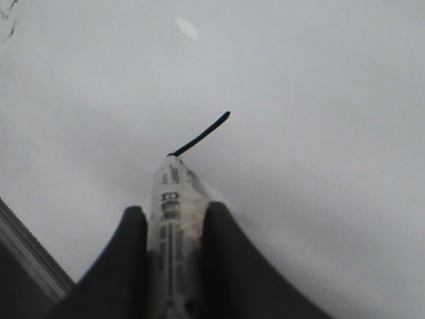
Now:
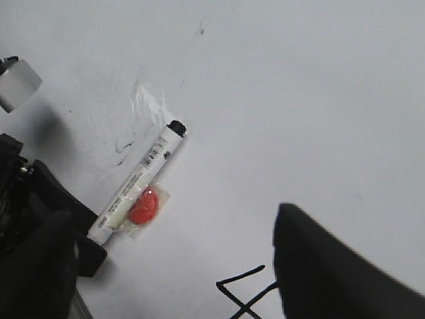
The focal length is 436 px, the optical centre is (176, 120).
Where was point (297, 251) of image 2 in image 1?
on the gripper
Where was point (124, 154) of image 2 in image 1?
[13, 17]
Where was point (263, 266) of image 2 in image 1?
[227, 111]
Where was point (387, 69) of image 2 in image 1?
out of view
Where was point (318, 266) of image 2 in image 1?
on the gripper
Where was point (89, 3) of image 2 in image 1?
out of view
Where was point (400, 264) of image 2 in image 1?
out of view
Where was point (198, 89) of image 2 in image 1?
out of view
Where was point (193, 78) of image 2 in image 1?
out of view
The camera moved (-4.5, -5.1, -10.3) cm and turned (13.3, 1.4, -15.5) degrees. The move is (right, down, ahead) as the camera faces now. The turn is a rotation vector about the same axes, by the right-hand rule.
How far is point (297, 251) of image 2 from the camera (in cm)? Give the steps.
Match in image 1: it moves with the camera, so can't triangulate
Estimated depth ≈ 9.6 cm
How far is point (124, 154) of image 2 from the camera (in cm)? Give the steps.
Match in image 1: (13, 17)
Lens distortion: small
Corrected for the turn = (13, 17) rotated by (-13.3, -1.4, 15.5) degrees = (26, 79)
Parallax in x = 26 - 124 = -98 px
Pixels from centre = 26 - 176 = -150 px
Depth = (focal length · move right - pixels from centre · move ahead) / parallax = (436 · (-4.5) - (-150) · (-10.3)) / (-98) = (-1962 - 1545) / (-98) = -3507 / (-98) = 35.8 cm
